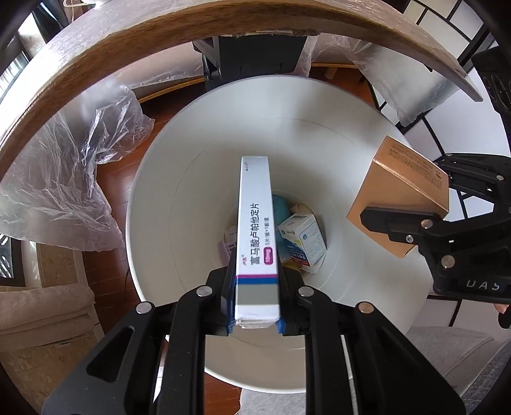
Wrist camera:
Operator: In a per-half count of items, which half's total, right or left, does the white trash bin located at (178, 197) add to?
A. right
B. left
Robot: B.
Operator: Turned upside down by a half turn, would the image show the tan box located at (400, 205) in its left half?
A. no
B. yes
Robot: B.
